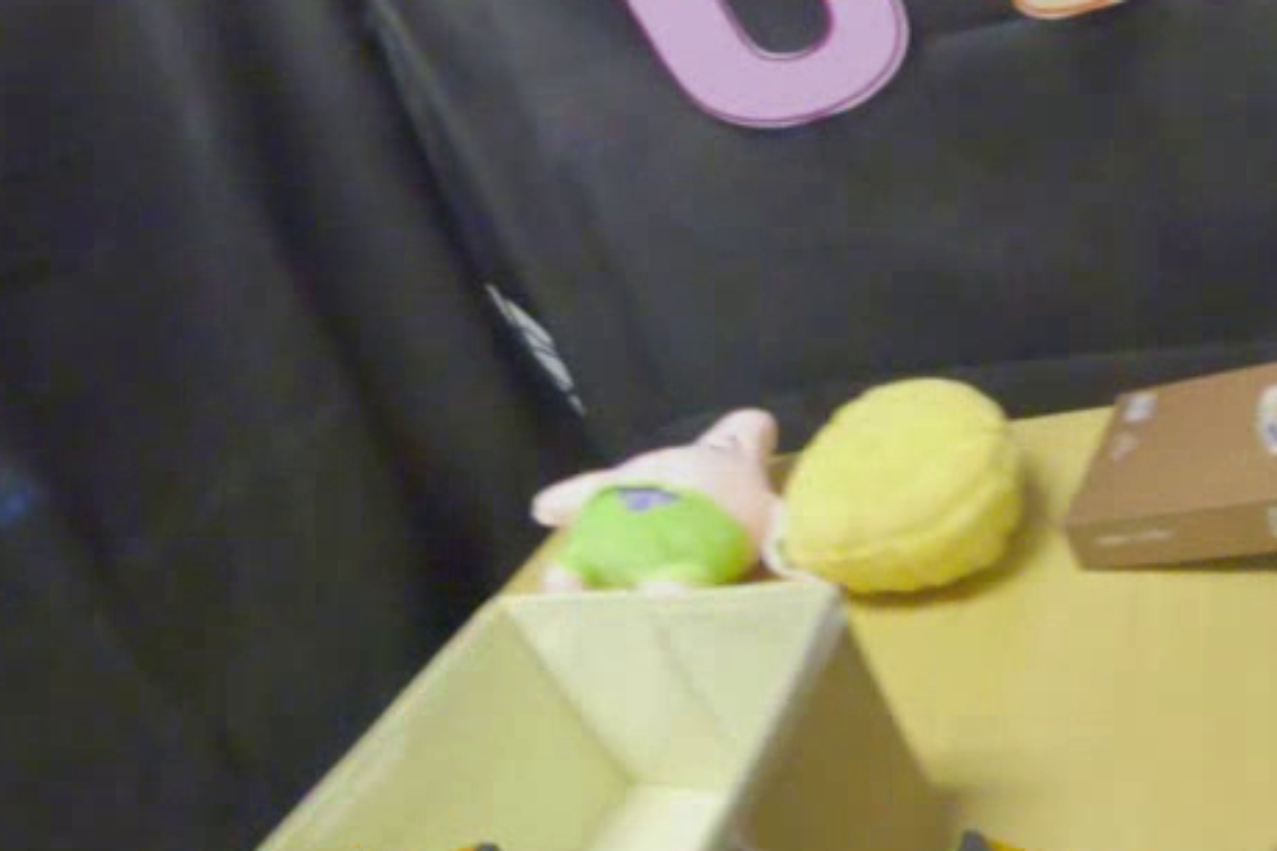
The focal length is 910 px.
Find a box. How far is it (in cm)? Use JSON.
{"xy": [646, 738], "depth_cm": 46.7}
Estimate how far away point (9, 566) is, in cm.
62.4
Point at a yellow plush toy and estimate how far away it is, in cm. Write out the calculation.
Location: (904, 480)
Edge pixels: (788, 486), (1020, 486)
Apparent span = 1020 - 788 = 232 px
Real span ≈ 15.2 cm
Distance from the camera = focal length · real span / apparent span = 910 · 15.2 / 232 = 59.6 cm
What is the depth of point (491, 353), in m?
1.086
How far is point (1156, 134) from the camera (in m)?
0.687
